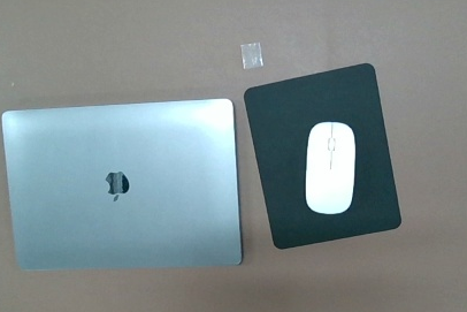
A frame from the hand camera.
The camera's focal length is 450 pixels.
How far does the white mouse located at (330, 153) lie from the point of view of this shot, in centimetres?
55.1
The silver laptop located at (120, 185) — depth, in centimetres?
56.9
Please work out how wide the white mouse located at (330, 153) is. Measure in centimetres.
5.9
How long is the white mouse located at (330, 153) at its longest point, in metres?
0.112
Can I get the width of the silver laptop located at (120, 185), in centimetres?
21.1
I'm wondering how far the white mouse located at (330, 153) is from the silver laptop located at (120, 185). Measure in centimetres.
26.9
